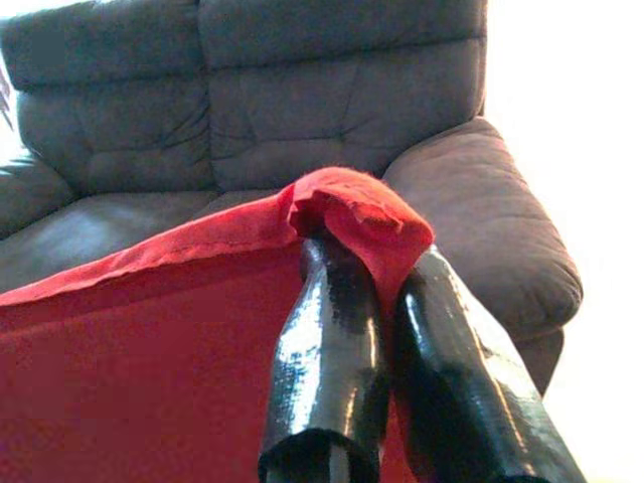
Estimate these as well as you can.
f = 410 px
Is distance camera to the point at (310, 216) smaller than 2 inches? no
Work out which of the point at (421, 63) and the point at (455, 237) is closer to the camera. point at (455, 237)
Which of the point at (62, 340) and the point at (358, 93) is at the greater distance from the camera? point at (358, 93)
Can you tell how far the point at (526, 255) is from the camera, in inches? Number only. 19.2
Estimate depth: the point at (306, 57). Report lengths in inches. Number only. 37.7
